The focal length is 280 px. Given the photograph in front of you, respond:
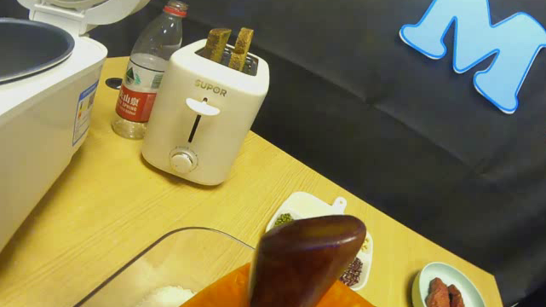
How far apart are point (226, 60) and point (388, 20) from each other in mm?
397

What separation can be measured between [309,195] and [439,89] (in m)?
0.397

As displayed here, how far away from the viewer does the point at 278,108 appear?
613 mm

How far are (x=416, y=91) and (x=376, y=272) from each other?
426 mm

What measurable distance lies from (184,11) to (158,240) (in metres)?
0.297

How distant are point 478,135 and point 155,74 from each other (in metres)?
0.660

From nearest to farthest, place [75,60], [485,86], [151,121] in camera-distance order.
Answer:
1. [75,60]
2. [151,121]
3. [485,86]

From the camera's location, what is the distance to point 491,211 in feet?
1.765

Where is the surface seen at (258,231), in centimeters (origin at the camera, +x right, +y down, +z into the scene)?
(-1.8, 10.8, 32.3)

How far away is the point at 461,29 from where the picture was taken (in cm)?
45.1

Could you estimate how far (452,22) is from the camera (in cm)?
45.2

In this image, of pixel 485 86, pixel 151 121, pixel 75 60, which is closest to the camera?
pixel 75 60

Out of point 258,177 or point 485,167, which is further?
point 485,167

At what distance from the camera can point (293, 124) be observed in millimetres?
619

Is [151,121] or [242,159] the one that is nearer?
[151,121]

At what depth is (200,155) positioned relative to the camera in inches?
12.23

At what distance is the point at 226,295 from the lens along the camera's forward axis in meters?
0.104

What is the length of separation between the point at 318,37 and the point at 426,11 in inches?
10.35

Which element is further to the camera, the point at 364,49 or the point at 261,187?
the point at 364,49

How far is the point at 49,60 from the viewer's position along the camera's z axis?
14.4cm

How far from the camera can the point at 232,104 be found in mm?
276

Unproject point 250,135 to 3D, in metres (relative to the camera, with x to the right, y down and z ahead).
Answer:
(-0.046, -0.041, 0.549)

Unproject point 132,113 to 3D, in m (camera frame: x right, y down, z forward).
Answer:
(-0.184, -0.058, 0.324)
